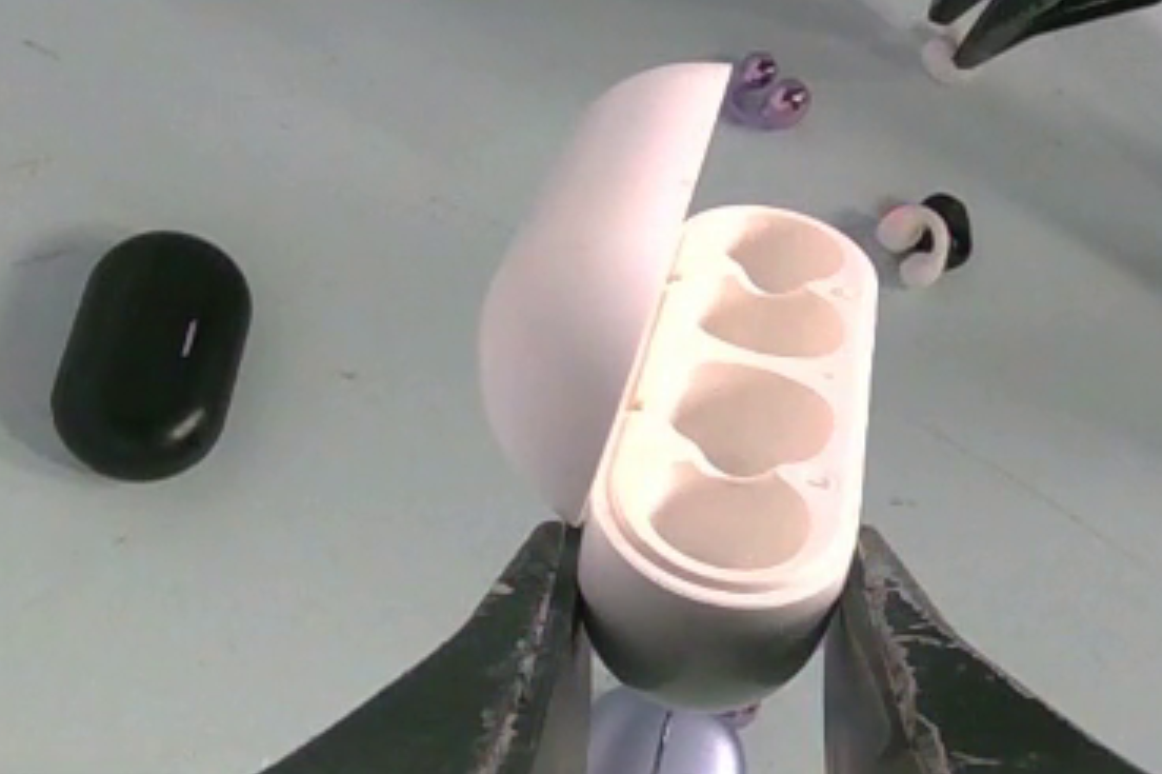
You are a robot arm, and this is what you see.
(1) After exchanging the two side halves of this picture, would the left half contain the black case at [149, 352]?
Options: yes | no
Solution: no
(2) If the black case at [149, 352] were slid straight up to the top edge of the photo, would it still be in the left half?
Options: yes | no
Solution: yes
